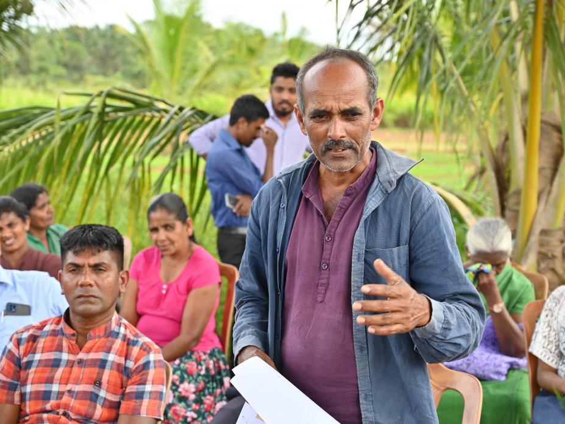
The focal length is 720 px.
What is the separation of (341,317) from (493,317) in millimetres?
2118

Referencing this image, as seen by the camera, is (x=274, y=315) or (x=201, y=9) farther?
(x=201, y=9)

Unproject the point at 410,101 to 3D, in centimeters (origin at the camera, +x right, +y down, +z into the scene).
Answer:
(319, -276, 1792)

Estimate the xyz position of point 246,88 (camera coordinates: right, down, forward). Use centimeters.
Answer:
(-75, -260, 1501)

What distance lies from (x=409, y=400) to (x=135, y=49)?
17.5 m

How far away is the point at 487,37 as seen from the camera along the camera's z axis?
13.0 ft

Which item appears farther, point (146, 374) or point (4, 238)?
point (4, 238)

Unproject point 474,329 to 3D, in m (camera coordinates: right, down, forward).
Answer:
(0.40, 0.24, 1.50)

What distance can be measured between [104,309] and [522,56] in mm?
3669

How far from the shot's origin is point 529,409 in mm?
3355

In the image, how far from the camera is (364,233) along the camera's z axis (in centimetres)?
154

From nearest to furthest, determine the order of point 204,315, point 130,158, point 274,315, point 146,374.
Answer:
1. point 274,315
2. point 146,374
3. point 204,315
4. point 130,158

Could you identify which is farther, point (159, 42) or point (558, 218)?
point (159, 42)

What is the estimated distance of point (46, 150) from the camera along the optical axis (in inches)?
184

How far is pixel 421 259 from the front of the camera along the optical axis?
4.96ft

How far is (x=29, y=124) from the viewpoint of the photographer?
475cm

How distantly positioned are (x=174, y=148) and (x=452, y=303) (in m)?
3.26

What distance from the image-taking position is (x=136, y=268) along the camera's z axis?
12.0ft

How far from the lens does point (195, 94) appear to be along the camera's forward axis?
578 inches

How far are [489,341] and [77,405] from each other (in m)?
2.18

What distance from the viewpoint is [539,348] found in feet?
10.00

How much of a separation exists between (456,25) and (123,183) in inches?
253

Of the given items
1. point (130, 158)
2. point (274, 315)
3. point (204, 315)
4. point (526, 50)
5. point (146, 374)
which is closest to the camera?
point (274, 315)
